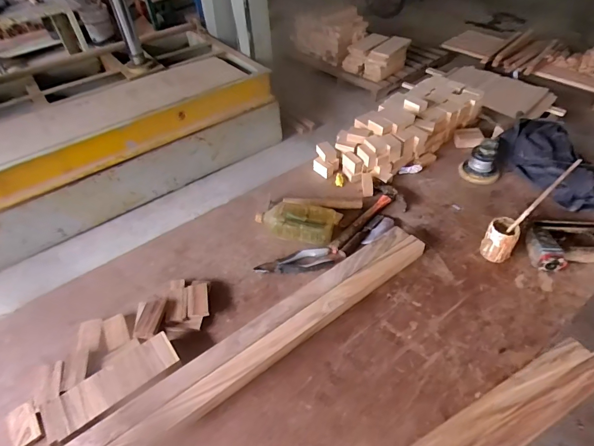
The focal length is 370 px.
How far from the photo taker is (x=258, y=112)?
7.874ft

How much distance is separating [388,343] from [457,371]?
0.453ft

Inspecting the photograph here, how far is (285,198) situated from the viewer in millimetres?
1088

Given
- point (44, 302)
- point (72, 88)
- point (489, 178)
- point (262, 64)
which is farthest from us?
point (262, 64)

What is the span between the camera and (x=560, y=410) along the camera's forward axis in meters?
0.628

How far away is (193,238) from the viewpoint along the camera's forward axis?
1031mm

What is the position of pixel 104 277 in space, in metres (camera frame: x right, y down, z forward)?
(-0.489, 0.138, 0.938)

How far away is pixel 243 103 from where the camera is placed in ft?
7.590

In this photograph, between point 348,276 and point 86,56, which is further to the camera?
point 86,56

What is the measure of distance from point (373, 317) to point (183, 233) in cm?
57.0

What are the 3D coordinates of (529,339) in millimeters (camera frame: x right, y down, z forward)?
(481, 242, 762)

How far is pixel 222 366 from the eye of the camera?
2.358ft

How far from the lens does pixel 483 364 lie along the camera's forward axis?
28.52 inches

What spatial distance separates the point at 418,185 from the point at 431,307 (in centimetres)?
41.4

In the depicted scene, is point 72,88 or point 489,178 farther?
point 72,88

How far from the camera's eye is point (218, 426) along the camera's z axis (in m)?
0.671

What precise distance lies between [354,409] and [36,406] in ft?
1.960

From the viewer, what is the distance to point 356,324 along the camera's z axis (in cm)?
80.7

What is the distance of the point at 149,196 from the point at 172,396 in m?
1.741

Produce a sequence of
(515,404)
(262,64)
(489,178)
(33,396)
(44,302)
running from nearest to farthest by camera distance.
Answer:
(515,404)
(33,396)
(44,302)
(489,178)
(262,64)

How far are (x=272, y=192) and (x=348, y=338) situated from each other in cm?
50.2

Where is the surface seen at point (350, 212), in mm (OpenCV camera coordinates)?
(153, -29, 1052)
